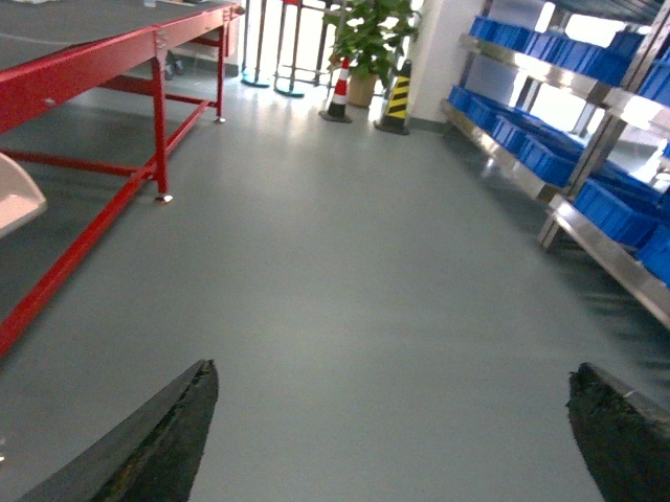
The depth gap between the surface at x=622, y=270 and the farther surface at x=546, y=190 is 0.61 metres.
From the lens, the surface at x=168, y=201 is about 2.17 metres away.
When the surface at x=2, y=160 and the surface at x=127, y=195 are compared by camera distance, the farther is the surface at x=127, y=195.
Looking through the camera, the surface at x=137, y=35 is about 1.52 metres away.
